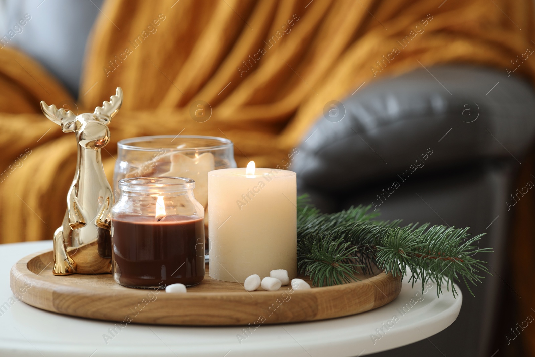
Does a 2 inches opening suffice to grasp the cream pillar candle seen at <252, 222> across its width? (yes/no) no
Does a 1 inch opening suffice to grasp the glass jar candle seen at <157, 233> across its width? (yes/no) no
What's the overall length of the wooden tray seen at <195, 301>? 10.6 inches
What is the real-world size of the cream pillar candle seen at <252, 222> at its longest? 3.8 inches
